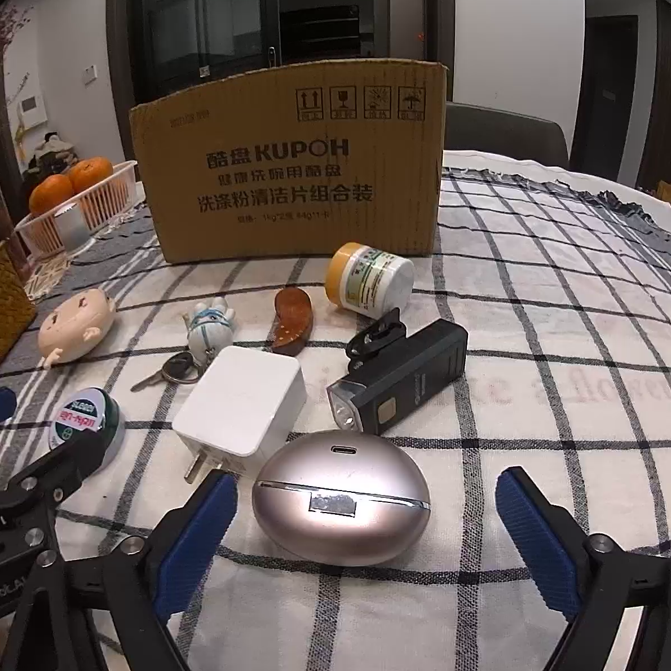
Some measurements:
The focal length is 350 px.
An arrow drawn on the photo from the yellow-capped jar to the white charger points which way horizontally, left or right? Left
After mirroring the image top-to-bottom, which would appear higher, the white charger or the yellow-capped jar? The white charger
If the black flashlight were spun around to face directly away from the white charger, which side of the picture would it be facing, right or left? Right
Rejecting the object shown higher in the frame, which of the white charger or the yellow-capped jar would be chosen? The white charger
